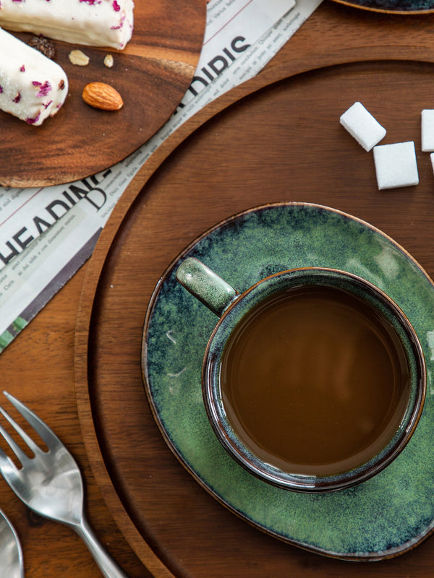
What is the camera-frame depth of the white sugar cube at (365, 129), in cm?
59.1
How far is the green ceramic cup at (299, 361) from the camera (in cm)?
55.7
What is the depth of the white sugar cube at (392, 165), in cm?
59.1
